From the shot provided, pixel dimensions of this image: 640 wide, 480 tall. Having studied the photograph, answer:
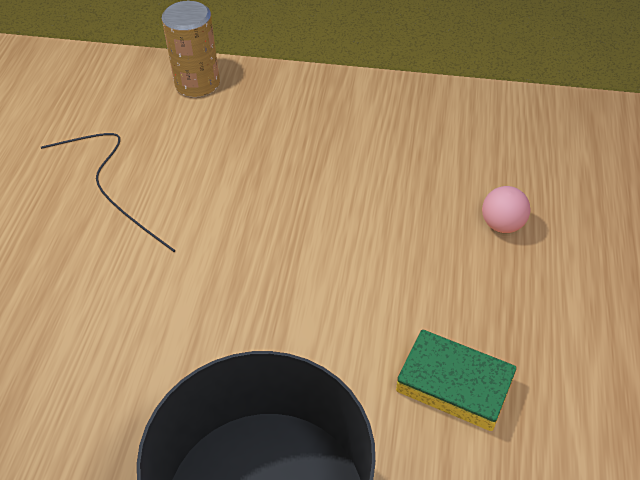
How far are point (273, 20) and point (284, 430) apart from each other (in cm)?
176.1

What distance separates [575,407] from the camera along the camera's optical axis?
0.810 meters

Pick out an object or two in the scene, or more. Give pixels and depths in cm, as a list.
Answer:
- ball [506,209]: 92.2 cm

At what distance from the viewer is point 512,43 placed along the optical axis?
2.250 meters

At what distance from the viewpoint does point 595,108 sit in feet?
3.638

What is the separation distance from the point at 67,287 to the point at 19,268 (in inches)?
2.73

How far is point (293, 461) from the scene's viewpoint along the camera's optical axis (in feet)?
2.532

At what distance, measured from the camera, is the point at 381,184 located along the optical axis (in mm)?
1018

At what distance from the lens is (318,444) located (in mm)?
783

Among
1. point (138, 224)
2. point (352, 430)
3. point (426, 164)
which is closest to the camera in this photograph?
point (352, 430)

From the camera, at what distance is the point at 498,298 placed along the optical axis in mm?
900

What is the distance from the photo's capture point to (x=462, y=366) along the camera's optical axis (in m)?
0.812

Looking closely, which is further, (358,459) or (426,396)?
(426,396)

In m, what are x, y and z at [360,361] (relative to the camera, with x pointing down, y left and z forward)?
(0.131, -0.044, 0.848)

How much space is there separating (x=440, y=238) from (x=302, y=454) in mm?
325

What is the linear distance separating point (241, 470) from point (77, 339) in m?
0.247

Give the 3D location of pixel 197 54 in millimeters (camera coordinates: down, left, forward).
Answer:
(-253, 167, 1074)

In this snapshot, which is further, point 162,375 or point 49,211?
point 49,211
